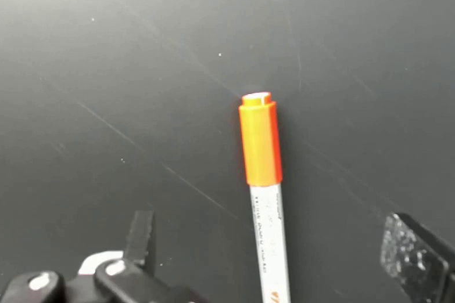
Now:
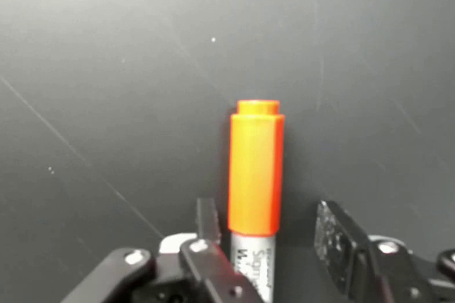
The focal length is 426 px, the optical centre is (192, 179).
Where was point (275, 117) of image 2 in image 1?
[268, 105]
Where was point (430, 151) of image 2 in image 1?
[387, 109]
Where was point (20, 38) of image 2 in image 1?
[87, 75]
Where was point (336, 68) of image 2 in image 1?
[310, 60]
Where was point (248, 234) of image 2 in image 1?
[261, 186]
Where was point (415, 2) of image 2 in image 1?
[362, 3]
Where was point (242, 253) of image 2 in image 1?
[259, 199]
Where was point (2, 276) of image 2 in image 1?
[101, 234]
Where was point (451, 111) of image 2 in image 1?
[399, 78]
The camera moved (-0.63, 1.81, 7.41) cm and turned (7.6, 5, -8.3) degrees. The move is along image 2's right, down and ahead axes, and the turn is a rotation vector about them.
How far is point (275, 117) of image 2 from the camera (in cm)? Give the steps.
In image 1: (268, 105)
Lens distortion: small
Without the rotation = (268, 105) rotated by (-7.6, -5, 8.3) degrees = (235, 171)
Parallax in y = 171 - 117 = 54 px
Pixels from centre = 171 - 179 = -8 px
Depth = (focal length × move down - pixels from centre × move ahead) / parallax = (426 × 1.81 - (-8) × 7.41) / 54 = (771.06 - (-59.28)) / 54 = 830.34 / 54 = 15.4 cm
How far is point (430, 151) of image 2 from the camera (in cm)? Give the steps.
In image 1: (387, 109)
Lens distortion: small
Without the rotation = (387, 109) rotated by (-7.6, -5, 8.3) degrees = (346, 192)
Parallax in x = 346 - 430 = -84 px
Pixels from centre = 346 - 192 = 154 px
Depth = (focal length × move right - pixels from centre × move ahead) / parallax = (426 × (-0.63) - 154 × 7.41) / (-84) = (-268.38 - 1141.14) / (-84) = -1409.52 / (-84) = 16.8 cm
